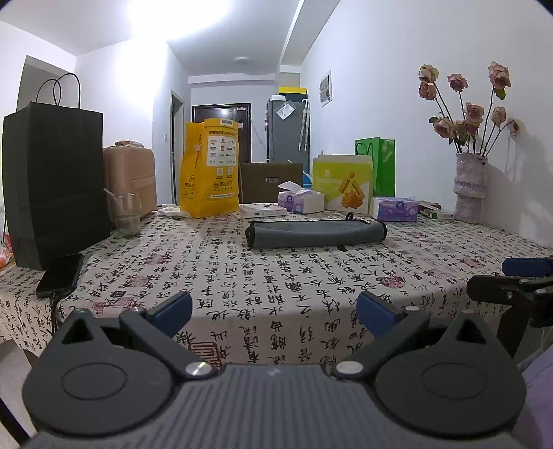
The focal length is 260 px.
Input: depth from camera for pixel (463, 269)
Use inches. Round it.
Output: About 14 inches
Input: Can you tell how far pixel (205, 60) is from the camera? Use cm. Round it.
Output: About 351 centimeters
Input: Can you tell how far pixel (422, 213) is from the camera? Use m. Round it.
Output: About 0.83 meters
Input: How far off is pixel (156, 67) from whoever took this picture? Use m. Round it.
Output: About 2.54 meters
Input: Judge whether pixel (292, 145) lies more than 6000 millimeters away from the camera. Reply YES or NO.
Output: NO
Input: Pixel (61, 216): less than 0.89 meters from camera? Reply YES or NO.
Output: YES
